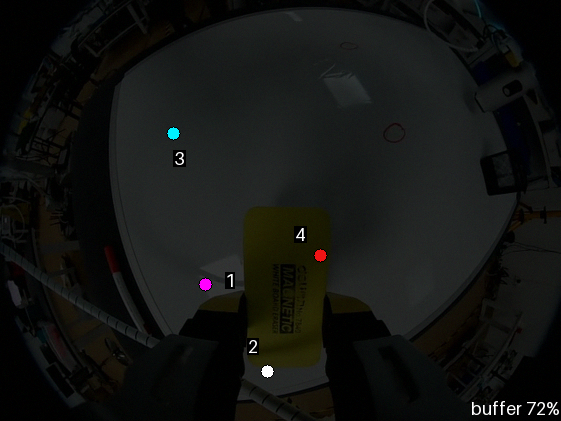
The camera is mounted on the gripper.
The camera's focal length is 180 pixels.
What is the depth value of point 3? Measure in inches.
Around 6.6in
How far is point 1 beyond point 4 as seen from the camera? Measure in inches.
Around 2.9in
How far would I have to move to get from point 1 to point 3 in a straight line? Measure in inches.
Around 6.7in
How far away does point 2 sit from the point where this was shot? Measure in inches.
Around 6.6in
